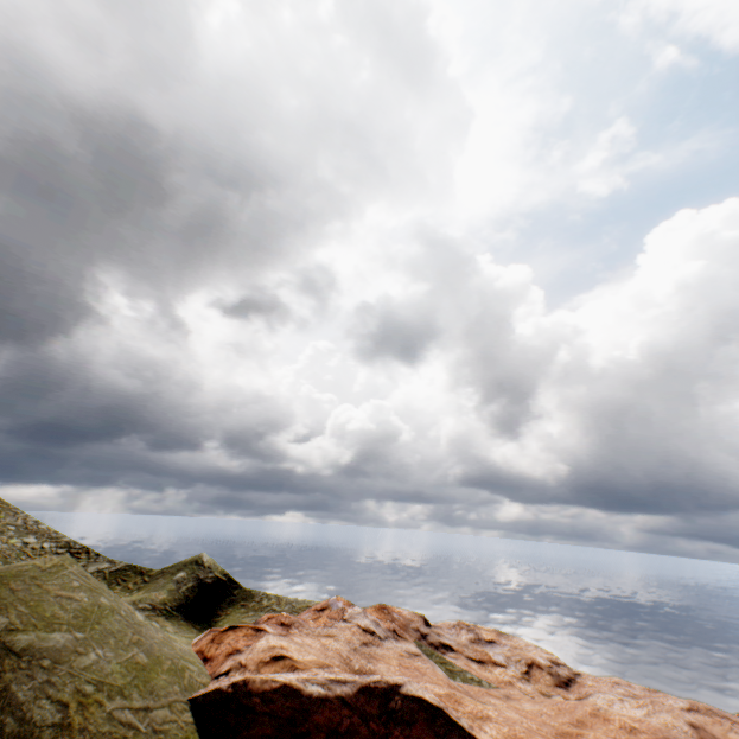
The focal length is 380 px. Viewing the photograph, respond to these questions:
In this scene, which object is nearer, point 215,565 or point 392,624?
point 392,624

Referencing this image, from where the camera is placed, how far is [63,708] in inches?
517

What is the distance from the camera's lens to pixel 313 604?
1360 inches

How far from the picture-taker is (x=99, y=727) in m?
13.4

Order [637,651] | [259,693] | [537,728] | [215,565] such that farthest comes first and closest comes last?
[637,651] → [215,565] → [537,728] → [259,693]

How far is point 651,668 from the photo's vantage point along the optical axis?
7004cm

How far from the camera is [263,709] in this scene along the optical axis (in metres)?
16.5

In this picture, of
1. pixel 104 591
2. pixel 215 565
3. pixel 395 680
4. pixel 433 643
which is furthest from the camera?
pixel 215 565

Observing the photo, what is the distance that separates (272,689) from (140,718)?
519cm

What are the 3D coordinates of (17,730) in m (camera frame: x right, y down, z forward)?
(-11.07, 11.33, 11.98)

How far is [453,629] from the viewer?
124ft

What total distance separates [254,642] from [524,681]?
2600 cm

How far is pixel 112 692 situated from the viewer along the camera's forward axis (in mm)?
14712

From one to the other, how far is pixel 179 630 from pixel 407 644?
17.8 meters

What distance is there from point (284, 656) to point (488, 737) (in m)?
10.2

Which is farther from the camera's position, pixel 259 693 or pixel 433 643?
pixel 433 643

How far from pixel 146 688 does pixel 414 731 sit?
11.6 metres

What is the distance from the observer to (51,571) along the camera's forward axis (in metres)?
18.1

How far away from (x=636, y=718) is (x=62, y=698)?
36639 millimetres

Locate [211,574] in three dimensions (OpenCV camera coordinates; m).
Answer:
(-15.12, 19.69, 36.49)

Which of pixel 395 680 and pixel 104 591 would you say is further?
pixel 104 591

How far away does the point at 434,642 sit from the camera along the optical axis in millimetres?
33745

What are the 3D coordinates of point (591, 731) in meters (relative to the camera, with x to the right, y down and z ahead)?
(14.45, 23.59, 24.93)
